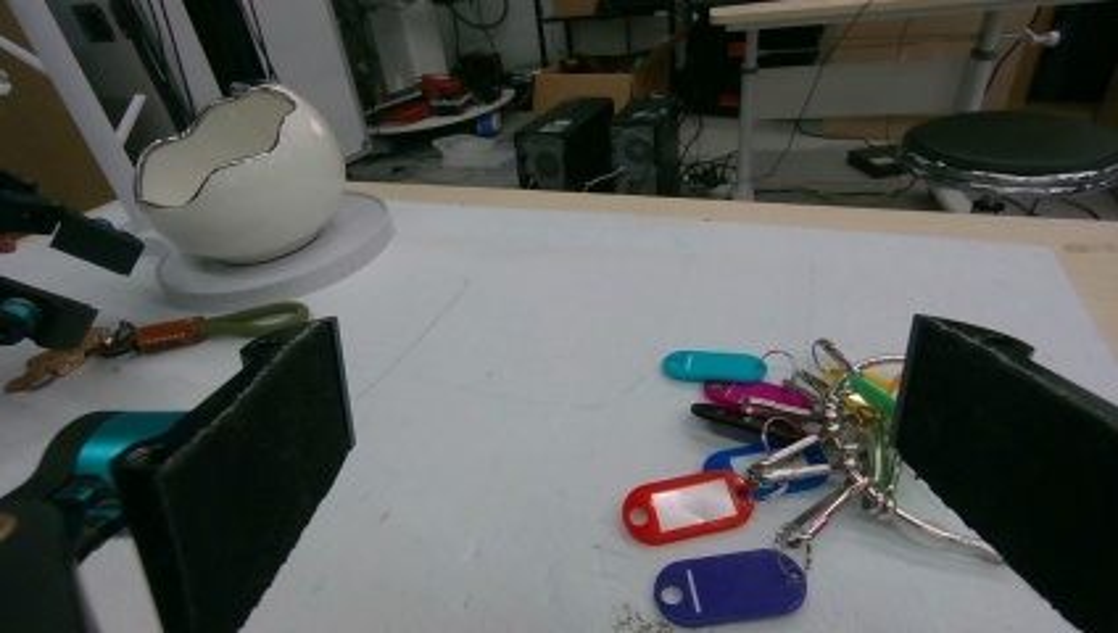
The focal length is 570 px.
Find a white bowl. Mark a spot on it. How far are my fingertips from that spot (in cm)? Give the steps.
Where the fingertips would meet: at (604, 359), depth ≈ 11.2 cm
White bowl: at (238, 180), depth ≈ 34.0 cm
Ahead = object depth - fingertip depth = 34.0 - 11.2 = 22.8 cm
Right of the fingertips ≈ -20.0 cm
Down from the fingertips ≈ -9.0 cm
Total distance = √(ahead² + right² + down²) = √(22.8² + (-20.0)² + (-9.0)²) = 31.6 cm
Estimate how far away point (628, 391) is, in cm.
26.6
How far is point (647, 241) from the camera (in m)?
0.384
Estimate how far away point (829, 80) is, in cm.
157.3
